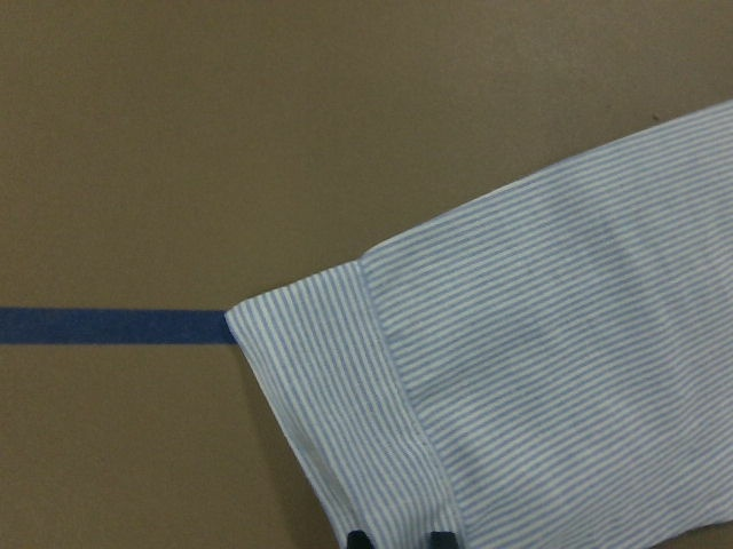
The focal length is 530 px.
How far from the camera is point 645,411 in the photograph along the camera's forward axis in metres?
0.180

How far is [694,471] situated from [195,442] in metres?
0.166

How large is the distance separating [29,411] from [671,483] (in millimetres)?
199

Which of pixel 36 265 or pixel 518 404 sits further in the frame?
pixel 518 404

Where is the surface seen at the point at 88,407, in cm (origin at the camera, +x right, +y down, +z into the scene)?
(-7.6, 3.6, 14.6)

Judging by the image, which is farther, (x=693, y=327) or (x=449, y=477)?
(x=693, y=327)

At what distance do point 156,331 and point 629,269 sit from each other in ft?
0.509

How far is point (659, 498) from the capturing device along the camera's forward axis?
176mm

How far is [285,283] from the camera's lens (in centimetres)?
16.2

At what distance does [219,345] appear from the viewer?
0.156m

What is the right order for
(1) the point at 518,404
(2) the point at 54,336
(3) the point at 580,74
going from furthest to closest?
(3) the point at 580,74 → (1) the point at 518,404 → (2) the point at 54,336

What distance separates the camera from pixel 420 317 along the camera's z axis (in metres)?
0.167

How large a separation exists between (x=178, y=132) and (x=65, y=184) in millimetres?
35

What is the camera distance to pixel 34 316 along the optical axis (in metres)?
0.146

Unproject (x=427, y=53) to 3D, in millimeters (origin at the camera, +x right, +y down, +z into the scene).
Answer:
(21, -77, 182)

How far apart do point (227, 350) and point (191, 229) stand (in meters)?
0.037

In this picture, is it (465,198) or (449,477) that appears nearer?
(449,477)

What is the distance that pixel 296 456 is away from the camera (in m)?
0.158

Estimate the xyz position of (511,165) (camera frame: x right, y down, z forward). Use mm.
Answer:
(50, -39, 184)

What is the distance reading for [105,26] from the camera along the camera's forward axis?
158 millimetres

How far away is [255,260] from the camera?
0.528ft

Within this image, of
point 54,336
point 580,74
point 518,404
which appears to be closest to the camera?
point 54,336
